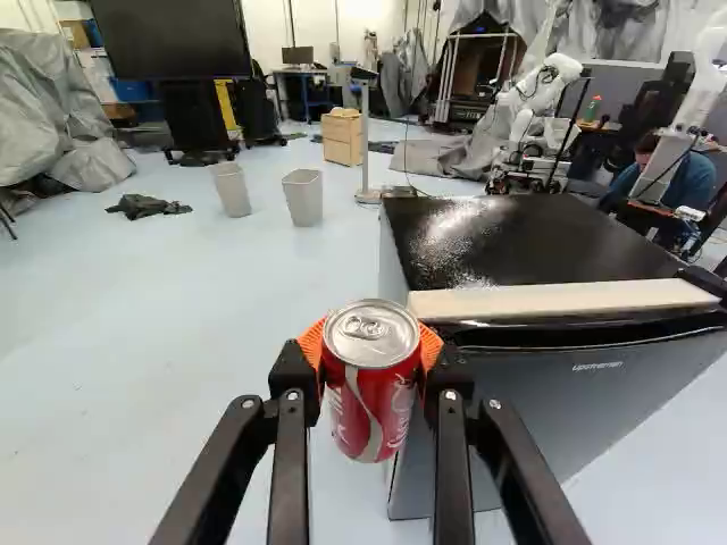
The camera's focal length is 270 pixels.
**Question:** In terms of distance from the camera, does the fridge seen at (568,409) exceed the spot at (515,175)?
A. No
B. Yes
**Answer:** A

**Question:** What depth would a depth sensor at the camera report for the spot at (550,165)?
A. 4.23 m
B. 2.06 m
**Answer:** B

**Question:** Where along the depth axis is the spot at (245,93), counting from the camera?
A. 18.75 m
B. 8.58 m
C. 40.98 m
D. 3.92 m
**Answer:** D

